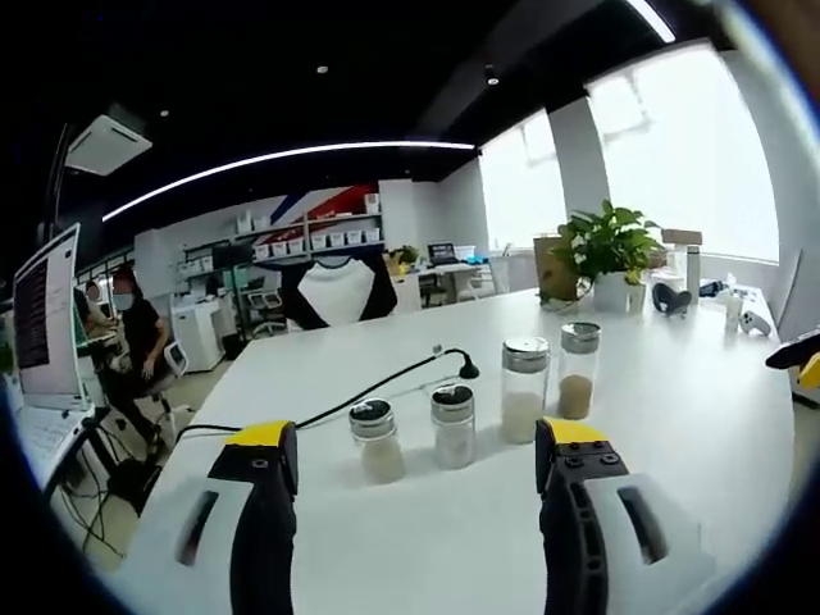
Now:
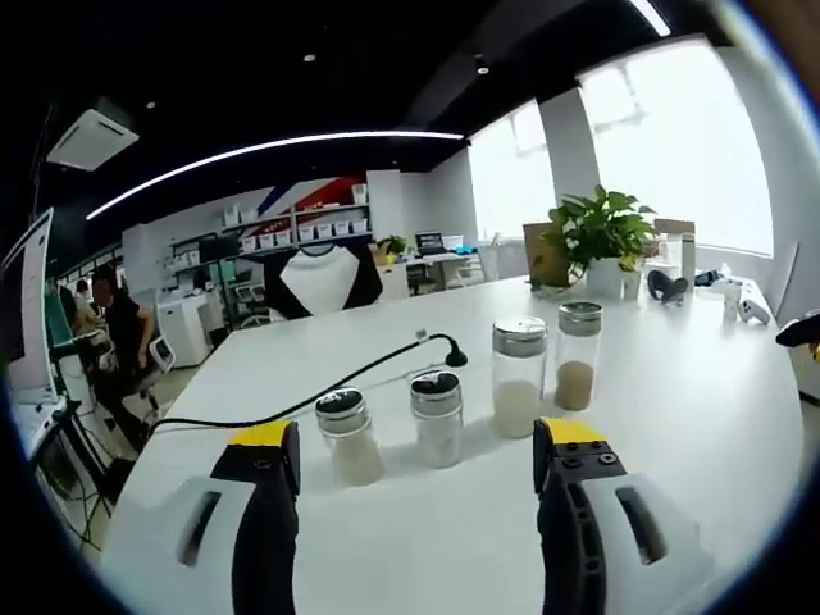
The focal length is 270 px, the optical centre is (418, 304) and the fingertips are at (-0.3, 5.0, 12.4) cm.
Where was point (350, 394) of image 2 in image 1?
[379, 404]
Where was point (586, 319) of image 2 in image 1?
[585, 340]
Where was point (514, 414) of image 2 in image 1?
[520, 422]
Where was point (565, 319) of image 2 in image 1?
[567, 339]
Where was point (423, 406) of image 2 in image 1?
[442, 415]
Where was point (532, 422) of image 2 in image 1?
[534, 422]
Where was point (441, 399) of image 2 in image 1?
[457, 409]
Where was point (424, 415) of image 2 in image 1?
[442, 423]
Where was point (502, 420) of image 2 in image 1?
[509, 428]
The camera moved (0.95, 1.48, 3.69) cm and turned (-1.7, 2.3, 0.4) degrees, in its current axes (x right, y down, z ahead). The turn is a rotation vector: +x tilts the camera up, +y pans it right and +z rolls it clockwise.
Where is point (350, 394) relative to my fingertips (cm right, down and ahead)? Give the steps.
In image 1: (379, 404)
Lens distortion: too large to triangulate
Estimated depth ≈ 21.3 cm
Right of the camera ≈ -5.7 cm
Down from the camera ≈ 7.5 cm
Offset = (right, down, depth) − fingertips = (-5.7, 7.5, 21.3) − (-0.3, 5.0, 12.4) = (-5.4, 2.5, 8.9) cm
Would closing now pinch that exact spot? no
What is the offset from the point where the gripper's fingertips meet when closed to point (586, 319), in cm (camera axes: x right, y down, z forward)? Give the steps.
In image 1: (585, 340)
Lens distortion: too large to triangulate
Estimated depth ≈ 24.6 cm
Right of the camera ≈ 17.7 cm
Down from the camera ≈ 1.6 cm
Offset = (right, down, depth) − fingertips = (17.7, 1.6, 24.6) − (-0.3, 5.0, 12.4) = (18.0, -3.4, 12.2) cm
Would closing now pinch that exact spot? no
